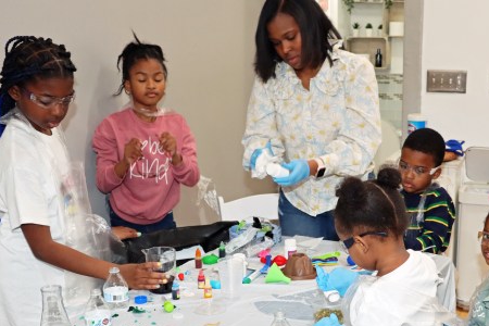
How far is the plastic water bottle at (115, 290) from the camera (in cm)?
191.2
